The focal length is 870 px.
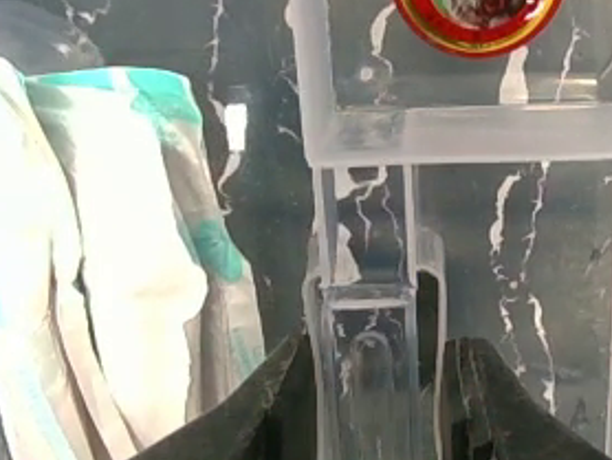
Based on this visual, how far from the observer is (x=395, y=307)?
5.40 inches

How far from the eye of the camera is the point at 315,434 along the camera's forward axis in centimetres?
13.3

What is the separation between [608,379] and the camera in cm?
27.5

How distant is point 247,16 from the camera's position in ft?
0.889

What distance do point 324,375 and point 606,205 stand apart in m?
0.155

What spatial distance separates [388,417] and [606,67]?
0.511ft

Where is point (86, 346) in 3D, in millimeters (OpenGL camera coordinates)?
(-36, -20, -150)

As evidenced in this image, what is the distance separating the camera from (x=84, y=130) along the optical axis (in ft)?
0.479

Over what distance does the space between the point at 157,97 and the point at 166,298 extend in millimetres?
33

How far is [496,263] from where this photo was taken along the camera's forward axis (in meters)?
0.274

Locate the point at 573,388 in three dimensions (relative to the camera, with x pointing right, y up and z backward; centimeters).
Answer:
(8.9, -5.3, -27.8)

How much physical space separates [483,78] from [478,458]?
186mm

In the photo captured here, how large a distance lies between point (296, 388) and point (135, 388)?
1.58 inches

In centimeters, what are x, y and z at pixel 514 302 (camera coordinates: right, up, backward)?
(6.8, -2.4, -27.5)

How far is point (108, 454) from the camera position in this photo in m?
0.154

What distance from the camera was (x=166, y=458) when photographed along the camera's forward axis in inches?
3.58

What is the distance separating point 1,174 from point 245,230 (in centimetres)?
14.7

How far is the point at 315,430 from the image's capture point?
0.133 m

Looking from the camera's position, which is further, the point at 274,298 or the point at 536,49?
the point at 274,298
